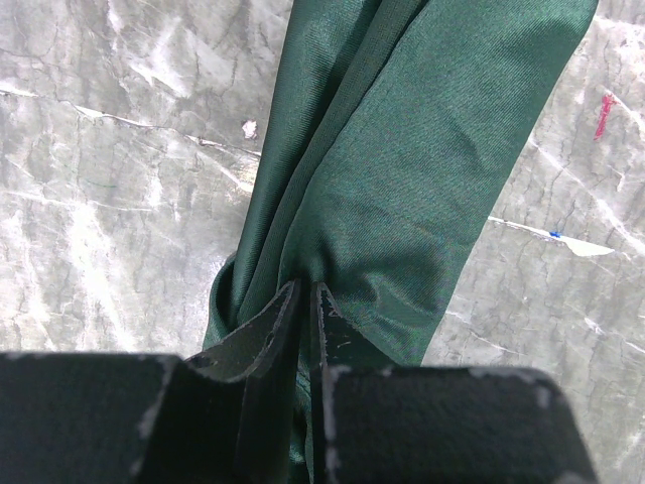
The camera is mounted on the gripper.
Please find the distance between the cloth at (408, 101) and the gripper's fingertips. I need it in inches.
=> 3.0 inches away.
